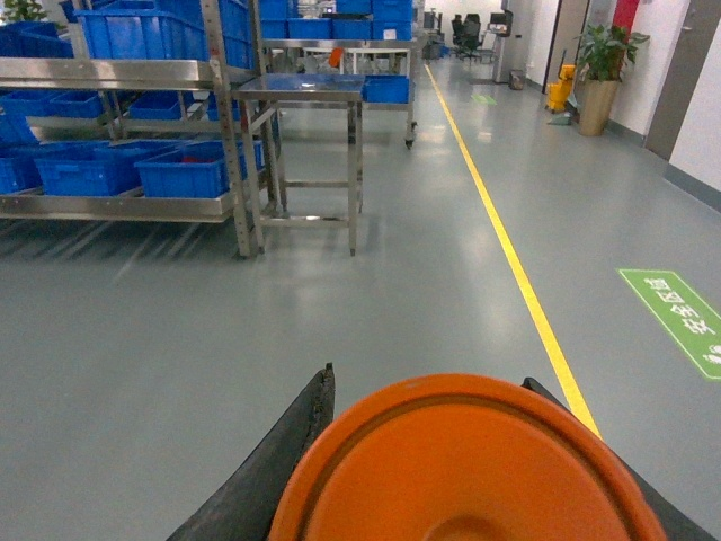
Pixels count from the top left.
Which is closer to where the photo was taken from, the spot at <317, 384> or the spot at <79, 51>?
[A] the spot at <79, 51>
[B] the spot at <317, 384>
B
whats closer to the camera the spot at <665, 295> or the spot at <67, 67>
[A] the spot at <665, 295>
[B] the spot at <67, 67>
B
Can you tell how far the spot at <496, 499> is from the camera?
[A] 0.06 meters
[B] 0.04 meters
[C] 0.12 meters
[D] 0.02 meters
A
What is the distance between the camera and the spot at <206, 179>?
[A] 3.61 meters
[B] 6.67 meters
[C] 1.06 meters
[D] 1.96 meters
D
At what distance from the camera does the spot at <316, 508> appear?
[A] 0.03 meters
[B] 0.31 meters
[C] 0.15 meters
[D] 0.07 meters
D
How far apart, point to point, are the spot at <79, 51> and the spot at <665, 295>?
[A] 5.01 meters
[B] 3.03 meters
[C] 1.84 meters
[D] 1.11 meters
B
